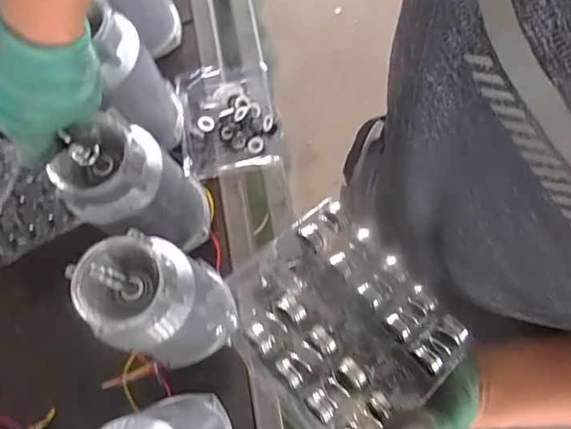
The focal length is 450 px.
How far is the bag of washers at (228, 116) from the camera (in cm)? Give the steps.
Edges: (209, 66), (209, 178)
Real span ≈ 17.1 cm
Span in the image = 178 - 66 = 112 px
Depth = focal length · real span / span in the image = 450 · 17.1 / 112 = 68.7 cm
